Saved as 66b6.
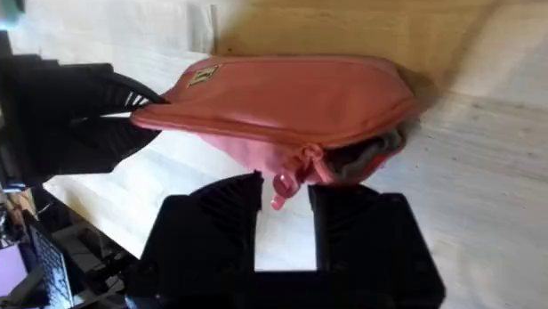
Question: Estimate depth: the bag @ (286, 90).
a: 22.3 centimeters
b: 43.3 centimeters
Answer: a

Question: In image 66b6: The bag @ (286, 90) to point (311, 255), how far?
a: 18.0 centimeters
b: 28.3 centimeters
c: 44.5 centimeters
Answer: a

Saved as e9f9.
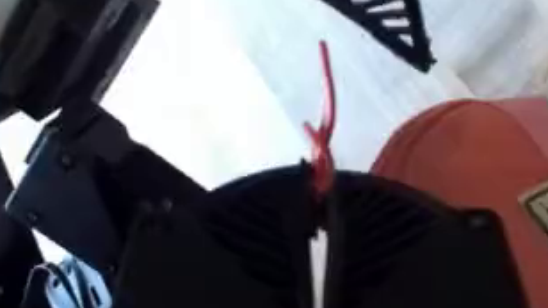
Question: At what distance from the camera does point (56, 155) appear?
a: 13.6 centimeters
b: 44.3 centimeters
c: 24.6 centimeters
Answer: c

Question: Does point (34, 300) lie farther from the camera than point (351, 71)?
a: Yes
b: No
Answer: a

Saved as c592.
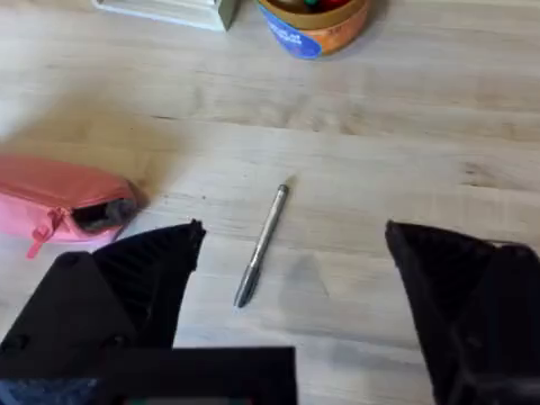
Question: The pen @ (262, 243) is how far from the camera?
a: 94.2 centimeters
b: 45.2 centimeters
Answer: b

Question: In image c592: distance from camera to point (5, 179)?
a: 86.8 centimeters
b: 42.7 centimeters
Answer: b

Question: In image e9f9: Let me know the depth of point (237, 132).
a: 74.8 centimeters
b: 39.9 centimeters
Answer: b

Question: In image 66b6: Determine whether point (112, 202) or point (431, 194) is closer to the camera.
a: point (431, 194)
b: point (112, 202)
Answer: a

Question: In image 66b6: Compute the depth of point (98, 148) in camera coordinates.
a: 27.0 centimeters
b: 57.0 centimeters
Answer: a

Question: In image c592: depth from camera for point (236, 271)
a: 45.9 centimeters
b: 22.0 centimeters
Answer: a

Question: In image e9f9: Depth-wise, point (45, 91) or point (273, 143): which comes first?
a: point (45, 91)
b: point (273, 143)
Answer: a

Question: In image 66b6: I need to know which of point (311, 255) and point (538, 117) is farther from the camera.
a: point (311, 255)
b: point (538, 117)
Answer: a

